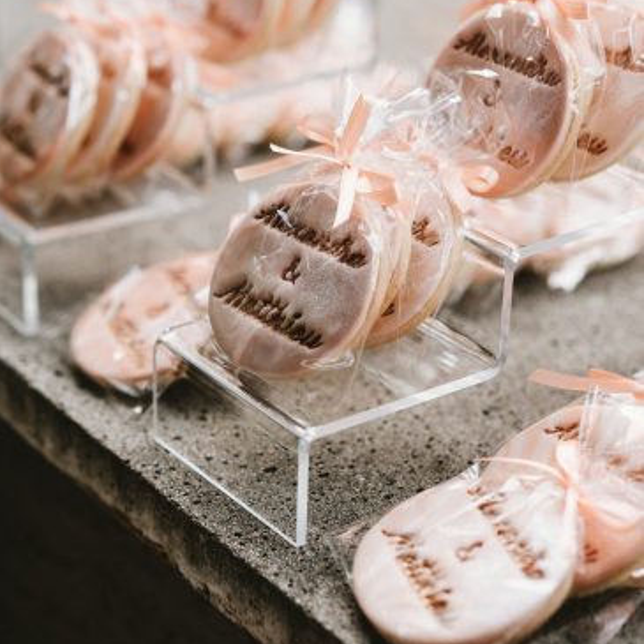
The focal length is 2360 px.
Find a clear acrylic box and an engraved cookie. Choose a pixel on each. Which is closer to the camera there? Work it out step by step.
Clear acrylic box: at (322, 403), depth ≈ 82.0 cm
Engraved cookie: at (468, 567), depth ≈ 74.1 cm
Comparison: 74.1 < 82.0
Answer: engraved cookie
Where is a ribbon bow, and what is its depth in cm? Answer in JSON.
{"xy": [334, 161], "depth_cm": 80.7}
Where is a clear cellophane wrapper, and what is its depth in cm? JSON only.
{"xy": [337, 246], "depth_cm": 79.2}
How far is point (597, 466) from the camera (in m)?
0.766
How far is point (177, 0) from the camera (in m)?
1.001
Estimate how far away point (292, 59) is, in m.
1.072
